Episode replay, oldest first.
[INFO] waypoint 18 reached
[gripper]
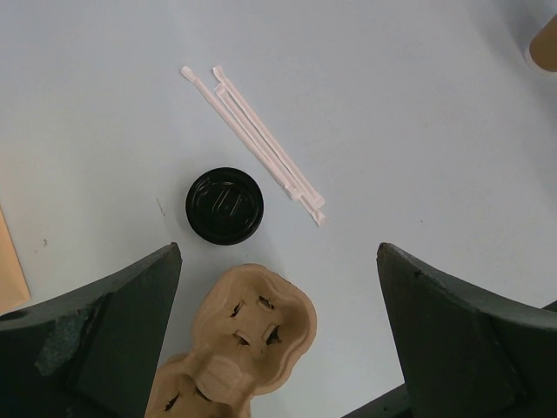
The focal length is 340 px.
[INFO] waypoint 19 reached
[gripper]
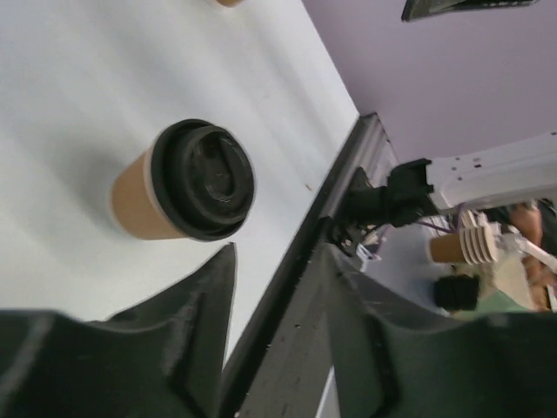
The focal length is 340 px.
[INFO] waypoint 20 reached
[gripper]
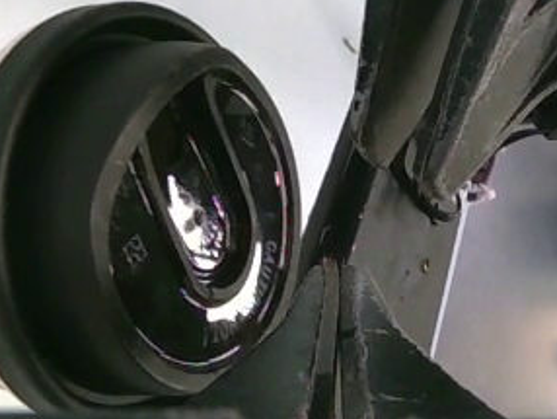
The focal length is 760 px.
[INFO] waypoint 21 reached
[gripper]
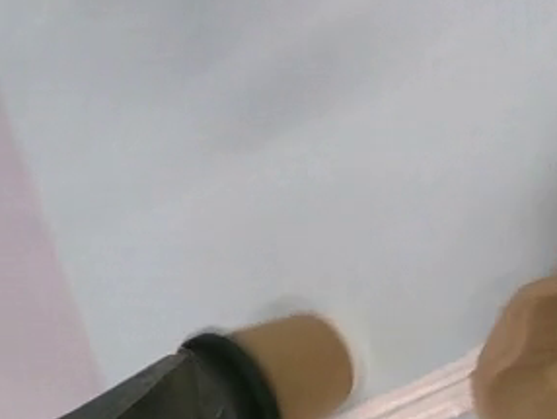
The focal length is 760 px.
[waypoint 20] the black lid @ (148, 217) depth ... 6 inches
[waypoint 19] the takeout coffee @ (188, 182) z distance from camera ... 9 inches
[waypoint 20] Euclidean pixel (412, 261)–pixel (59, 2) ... 11 inches
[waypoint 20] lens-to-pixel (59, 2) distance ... 10 inches
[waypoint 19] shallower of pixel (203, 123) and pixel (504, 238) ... pixel (203, 123)
